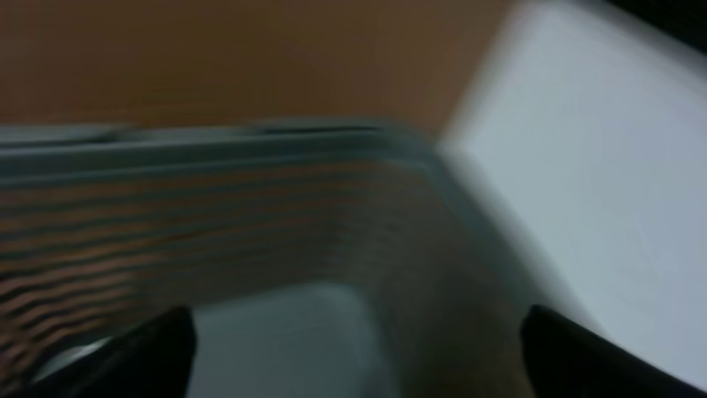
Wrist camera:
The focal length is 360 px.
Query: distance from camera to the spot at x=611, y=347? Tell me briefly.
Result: In camera coordinates, the spot at x=611, y=347 has a depth of 70 mm.
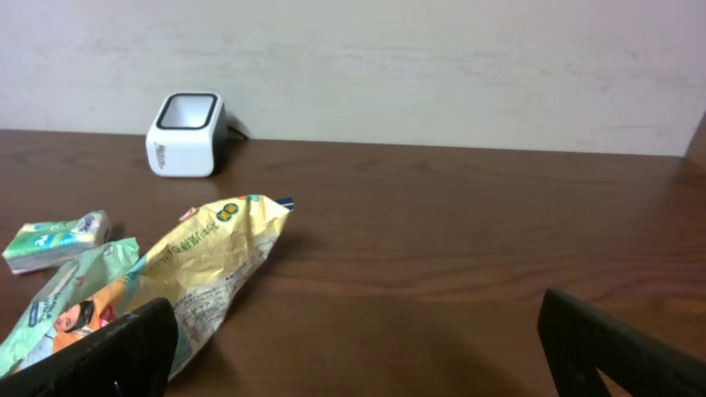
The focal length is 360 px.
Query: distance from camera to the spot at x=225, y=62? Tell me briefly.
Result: In camera coordinates, the spot at x=225, y=62 has a depth of 556 mm.
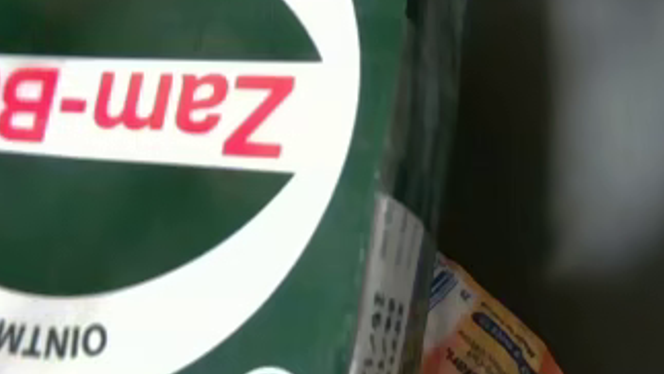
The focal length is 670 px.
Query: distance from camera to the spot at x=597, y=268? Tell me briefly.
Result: In camera coordinates, the spot at x=597, y=268 has a depth of 109 mm.
